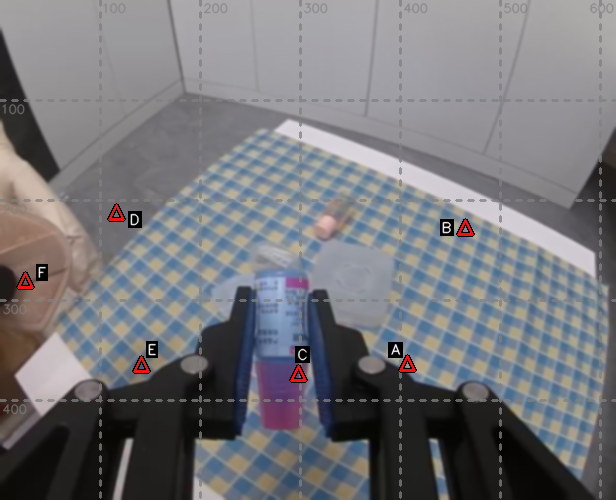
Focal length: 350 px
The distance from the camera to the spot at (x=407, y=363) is thirty-one centimetres.
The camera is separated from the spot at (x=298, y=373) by eleven centimetres.
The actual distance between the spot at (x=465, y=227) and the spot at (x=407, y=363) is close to twenty centimetres.
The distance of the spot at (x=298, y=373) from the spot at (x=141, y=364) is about twenty-five centimetres.
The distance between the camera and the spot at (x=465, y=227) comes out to forty-one centimetres.
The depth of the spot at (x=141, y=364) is twenty-nine centimetres.
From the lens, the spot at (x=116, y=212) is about one hundred one centimetres away.
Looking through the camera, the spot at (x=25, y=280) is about thirteen centimetres away.
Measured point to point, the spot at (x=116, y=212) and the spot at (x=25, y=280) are one hundred two centimetres apart.
